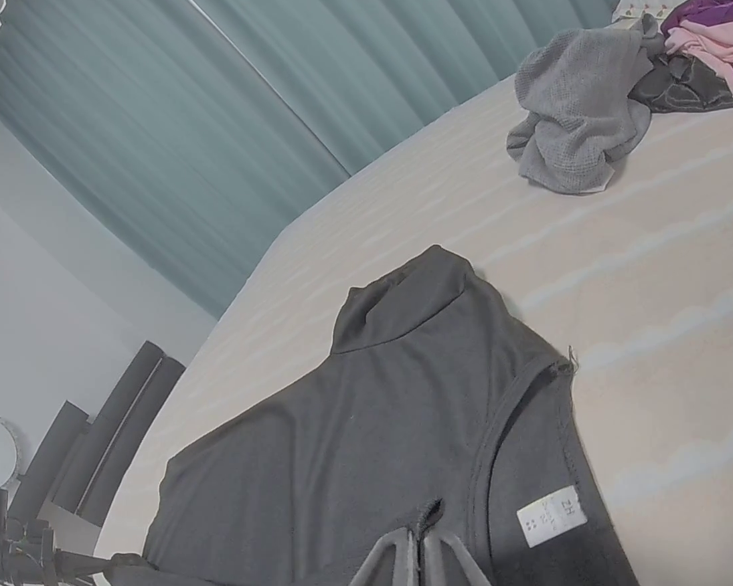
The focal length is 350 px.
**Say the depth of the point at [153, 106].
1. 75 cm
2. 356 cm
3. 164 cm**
3

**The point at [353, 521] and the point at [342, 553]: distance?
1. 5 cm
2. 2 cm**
2

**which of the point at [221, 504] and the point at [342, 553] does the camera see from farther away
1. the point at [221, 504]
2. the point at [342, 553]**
1

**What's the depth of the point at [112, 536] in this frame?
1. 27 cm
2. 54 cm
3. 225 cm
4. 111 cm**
2

